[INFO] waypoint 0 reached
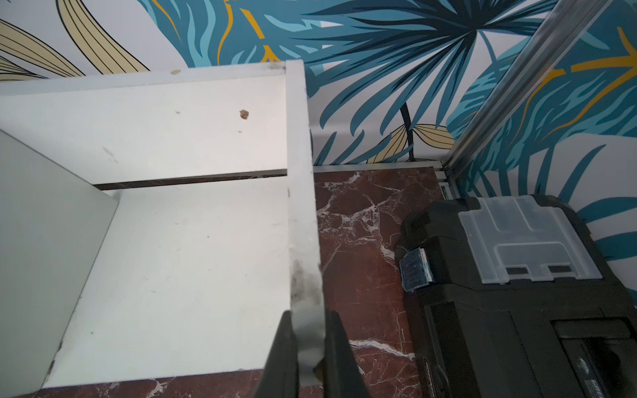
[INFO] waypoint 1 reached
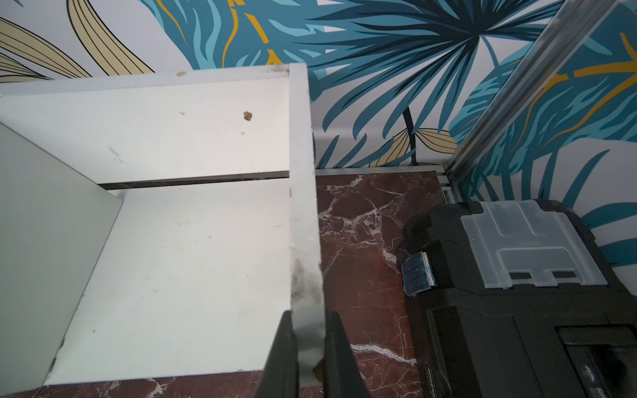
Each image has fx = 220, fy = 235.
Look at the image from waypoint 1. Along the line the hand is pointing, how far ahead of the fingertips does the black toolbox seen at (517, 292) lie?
roughly 0.109 m
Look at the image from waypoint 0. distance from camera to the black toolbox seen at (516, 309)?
roughly 0.230 m
